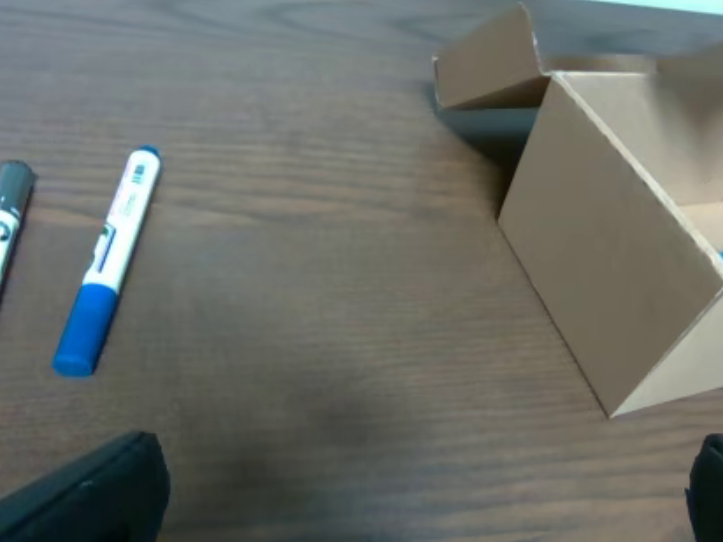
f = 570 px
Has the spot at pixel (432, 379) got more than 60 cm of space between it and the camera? no
